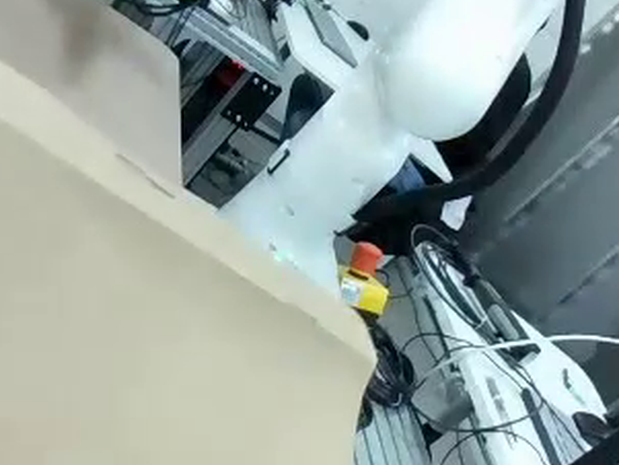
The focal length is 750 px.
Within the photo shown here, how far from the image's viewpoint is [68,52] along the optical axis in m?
0.69

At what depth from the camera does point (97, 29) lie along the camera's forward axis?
77.6cm

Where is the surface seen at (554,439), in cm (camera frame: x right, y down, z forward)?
(34.6, 27.9, 97.6)

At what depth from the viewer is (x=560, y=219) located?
3.12 meters

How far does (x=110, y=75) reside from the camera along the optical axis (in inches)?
27.43

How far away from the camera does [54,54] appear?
661 mm

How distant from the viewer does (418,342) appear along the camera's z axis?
961mm

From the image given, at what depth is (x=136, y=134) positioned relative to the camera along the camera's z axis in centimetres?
62.7

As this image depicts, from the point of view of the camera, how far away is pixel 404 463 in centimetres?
73.4

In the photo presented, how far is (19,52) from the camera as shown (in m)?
0.63
